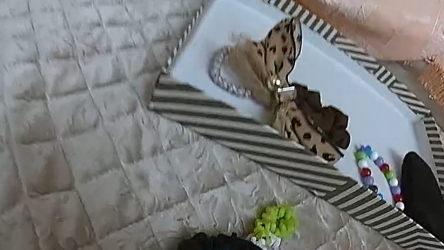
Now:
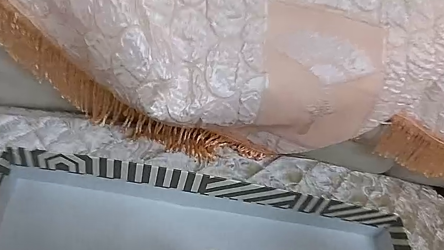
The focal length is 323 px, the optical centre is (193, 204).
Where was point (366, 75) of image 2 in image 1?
[426, 23]
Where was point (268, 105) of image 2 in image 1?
[374, 16]
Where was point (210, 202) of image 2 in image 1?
[333, 52]
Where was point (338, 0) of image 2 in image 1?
out of view
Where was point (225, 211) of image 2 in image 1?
[338, 62]
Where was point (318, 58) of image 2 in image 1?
[403, 5]
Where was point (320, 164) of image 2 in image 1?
hidden
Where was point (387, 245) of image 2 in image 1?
[422, 127]
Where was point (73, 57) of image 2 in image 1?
out of view
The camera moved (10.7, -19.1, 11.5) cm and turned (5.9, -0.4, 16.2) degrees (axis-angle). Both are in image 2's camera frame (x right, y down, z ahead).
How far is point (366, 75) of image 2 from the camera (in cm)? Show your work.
Same point in image 1: (426, 23)
Lens distortion: too large to triangulate
Estimated depth ≈ 20.9 cm
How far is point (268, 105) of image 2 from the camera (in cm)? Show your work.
Same point in image 1: (374, 16)
Lens distortion: too large to triangulate
Estimated depth ≈ 22.2 cm
